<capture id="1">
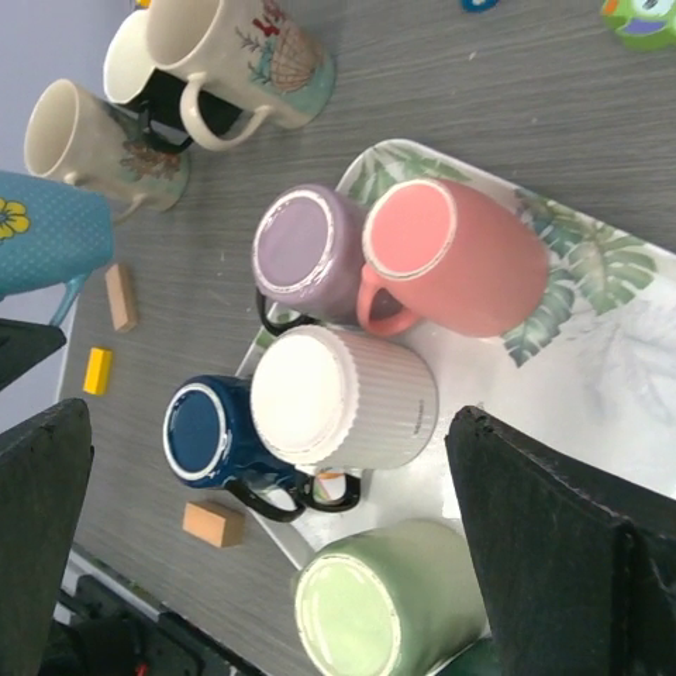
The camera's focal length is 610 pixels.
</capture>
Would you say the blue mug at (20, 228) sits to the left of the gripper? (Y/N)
Y
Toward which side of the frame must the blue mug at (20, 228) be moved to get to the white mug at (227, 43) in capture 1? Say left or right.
right
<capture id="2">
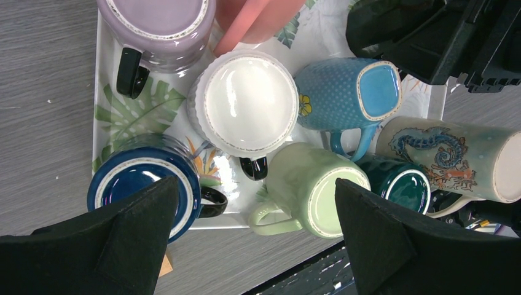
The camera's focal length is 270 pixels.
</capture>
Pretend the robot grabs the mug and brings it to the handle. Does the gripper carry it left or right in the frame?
left
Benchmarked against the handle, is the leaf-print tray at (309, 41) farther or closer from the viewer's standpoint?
farther
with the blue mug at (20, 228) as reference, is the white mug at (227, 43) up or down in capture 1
up
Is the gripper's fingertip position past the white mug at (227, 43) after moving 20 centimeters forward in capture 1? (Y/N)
N
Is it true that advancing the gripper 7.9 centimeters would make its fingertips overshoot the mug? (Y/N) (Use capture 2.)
N
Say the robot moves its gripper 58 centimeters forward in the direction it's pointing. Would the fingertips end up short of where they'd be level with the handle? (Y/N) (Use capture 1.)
N
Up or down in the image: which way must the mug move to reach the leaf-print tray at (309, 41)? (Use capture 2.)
up
